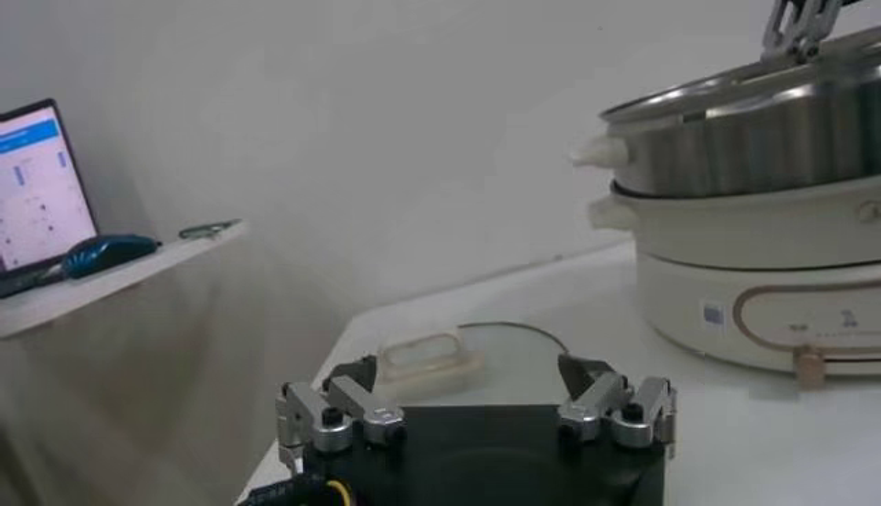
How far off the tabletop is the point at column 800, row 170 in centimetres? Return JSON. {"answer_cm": 16.2}
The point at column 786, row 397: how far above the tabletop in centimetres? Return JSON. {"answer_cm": 0.0}
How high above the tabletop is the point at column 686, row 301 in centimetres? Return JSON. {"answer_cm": 5.8}
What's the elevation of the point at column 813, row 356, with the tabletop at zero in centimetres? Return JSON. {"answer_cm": 3.3}
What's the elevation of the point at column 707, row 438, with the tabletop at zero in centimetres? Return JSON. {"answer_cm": 0.0}
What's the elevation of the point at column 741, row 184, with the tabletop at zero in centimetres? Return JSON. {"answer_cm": 15.7}
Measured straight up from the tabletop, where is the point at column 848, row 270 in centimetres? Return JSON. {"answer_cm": 9.0}
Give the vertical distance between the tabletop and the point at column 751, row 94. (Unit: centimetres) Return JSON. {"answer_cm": 21.4}
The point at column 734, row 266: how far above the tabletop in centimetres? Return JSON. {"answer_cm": 9.4}
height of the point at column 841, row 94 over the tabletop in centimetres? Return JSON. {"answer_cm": 20.2}
